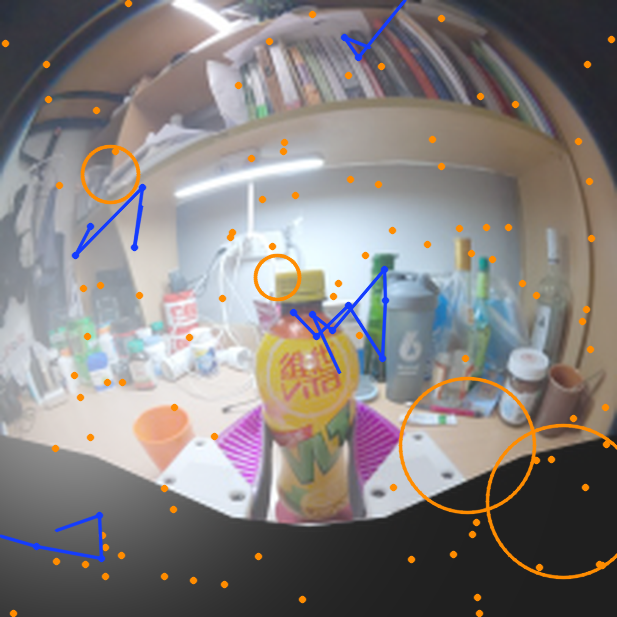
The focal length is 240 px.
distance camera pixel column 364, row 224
Relative to the camera, pixel column 364, row 224 sits at a depth of 61.5 centimeters.
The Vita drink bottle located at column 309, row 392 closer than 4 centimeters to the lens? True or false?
False.
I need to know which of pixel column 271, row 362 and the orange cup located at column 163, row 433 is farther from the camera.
Of the two, pixel column 271, row 362 and the orange cup located at column 163, row 433, the farther is the orange cup located at column 163, row 433.
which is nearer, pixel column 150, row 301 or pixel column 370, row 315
For pixel column 150, row 301 versus pixel column 370, row 315, closer to the camera is pixel column 370, row 315.
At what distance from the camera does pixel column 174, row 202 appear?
The distance between the lens and pixel column 174, row 202 is 58.3 centimeters.
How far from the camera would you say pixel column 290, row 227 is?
Pixel column 290, row 227 appears at a camera distance of 67.8 centimeters.
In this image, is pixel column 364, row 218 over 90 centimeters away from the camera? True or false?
False.
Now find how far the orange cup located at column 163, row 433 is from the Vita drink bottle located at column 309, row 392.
From the Vita drink bottle located at column 309, row 392 to the orange cup located at column 163, row 433 it is 26.6 centimeters.
